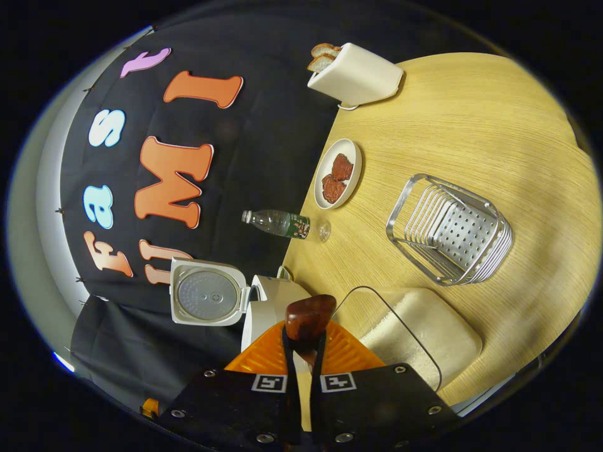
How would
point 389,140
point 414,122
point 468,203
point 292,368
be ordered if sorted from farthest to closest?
point 389,140
point 414,122
point 468,203
point 292,368

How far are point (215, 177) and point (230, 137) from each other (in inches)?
6.57

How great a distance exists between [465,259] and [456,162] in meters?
0.14

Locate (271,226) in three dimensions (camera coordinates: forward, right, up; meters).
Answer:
(0.445, -0.067, -0.001)

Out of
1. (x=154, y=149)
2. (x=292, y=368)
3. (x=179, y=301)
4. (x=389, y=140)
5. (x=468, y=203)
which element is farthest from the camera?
(x=154, y=149)

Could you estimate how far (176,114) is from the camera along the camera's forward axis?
1.641 ft

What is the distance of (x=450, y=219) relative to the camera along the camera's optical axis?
0.20 metres

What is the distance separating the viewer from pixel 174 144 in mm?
552

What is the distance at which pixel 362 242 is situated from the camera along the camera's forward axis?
373 millimetres

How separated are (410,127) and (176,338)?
4.379 ft

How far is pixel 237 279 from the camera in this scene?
536 millimetres

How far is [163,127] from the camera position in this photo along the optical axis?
0.51m

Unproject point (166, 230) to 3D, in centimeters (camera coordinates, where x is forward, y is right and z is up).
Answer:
(69.5, -54.9, -1.6)

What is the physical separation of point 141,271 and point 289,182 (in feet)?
2.87

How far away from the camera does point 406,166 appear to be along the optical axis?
0.936 ft

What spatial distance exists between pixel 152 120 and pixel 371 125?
28.36 inches

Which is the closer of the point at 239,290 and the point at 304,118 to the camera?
the point at 239,290

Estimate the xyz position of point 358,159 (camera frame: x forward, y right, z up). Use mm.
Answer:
(392, 119, 159)

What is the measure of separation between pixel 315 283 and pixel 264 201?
0.40 m

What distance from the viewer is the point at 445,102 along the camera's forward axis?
190mm

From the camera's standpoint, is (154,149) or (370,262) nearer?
(370,262)

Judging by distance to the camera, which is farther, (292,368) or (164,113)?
(164,113)

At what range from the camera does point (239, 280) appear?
0.54 m
